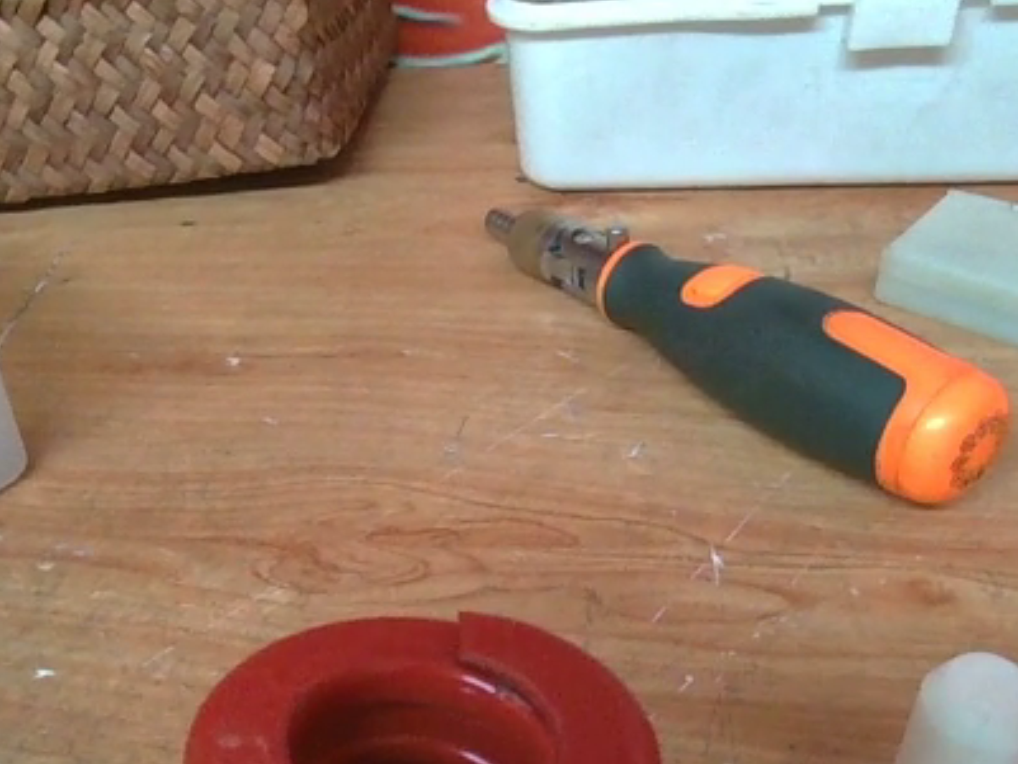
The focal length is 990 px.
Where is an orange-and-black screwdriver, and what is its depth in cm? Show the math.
Location: (833, 379)
Edges: (710, 398), (771, 277)
Size in pixels = sqrt((771 - 710)^2 + (398 - 277)^2) = 136 px
Real size ≈ 3.5 cm
Depth = focal length * real size / size in pixels = 990 * 3.5 / 136 = 25.5 cm
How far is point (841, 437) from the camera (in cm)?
23.2
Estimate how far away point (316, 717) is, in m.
0.07
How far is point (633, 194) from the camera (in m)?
0.38
